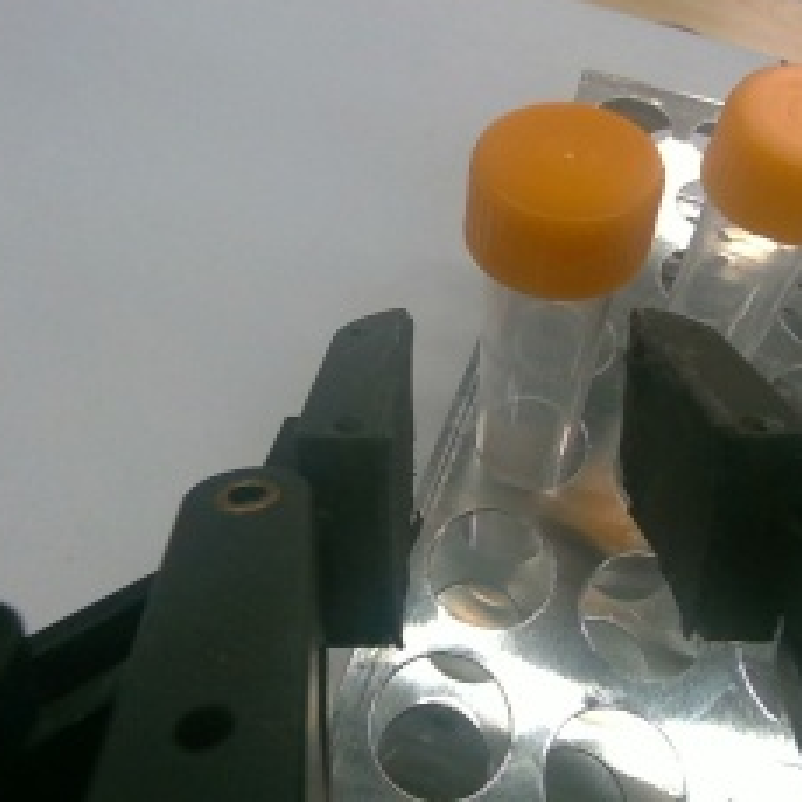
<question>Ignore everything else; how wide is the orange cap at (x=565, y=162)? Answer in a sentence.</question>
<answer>The span of the orange cap at (x=565, y=162) from edge to edge is 1.9 centimetres.</answer>
